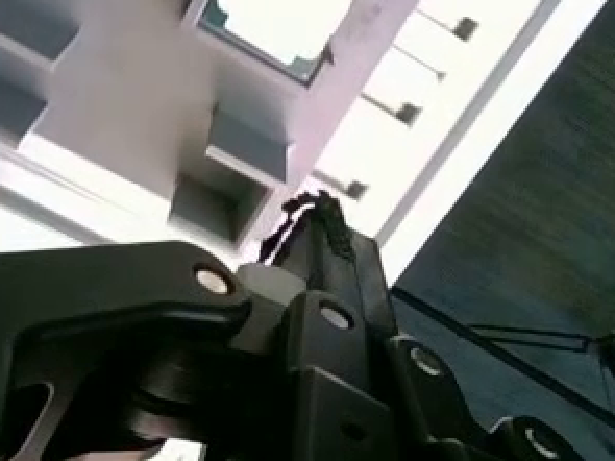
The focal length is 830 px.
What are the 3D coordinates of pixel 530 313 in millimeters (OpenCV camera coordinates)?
(374, 142, 1399)

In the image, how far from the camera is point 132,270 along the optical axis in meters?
0.109

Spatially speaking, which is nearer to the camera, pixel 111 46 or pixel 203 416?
pixel 203 416

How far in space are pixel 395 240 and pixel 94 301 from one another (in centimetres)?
28.4

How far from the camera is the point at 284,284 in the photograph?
0.138 metres

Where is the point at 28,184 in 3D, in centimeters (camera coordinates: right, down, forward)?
(-12.2, -2.0, 36.0)

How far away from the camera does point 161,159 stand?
0.350m

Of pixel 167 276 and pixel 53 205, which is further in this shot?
pixel 53 205

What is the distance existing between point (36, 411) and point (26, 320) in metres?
0.013

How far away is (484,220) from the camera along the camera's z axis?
1312 mm

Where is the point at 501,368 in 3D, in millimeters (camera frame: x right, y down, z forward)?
(337, 242, 1440)

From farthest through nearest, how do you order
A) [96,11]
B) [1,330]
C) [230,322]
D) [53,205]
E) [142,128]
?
[53,205] → [142,128] → [96,11] → [230,322] → [1,330]

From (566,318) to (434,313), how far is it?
251 mm

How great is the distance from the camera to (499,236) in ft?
4.356

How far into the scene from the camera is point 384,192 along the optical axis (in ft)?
1.203

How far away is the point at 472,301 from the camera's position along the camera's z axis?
1383 mm

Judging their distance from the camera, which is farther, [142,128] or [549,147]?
[549,147]

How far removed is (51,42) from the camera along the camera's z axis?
0.304m

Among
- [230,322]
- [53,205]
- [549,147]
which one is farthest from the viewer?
[549,147]

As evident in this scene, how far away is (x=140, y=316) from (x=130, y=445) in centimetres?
2.0

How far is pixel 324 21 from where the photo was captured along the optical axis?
0.309 meters

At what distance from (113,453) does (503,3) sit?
0.271 meters

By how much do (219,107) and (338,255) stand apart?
7.75 inches
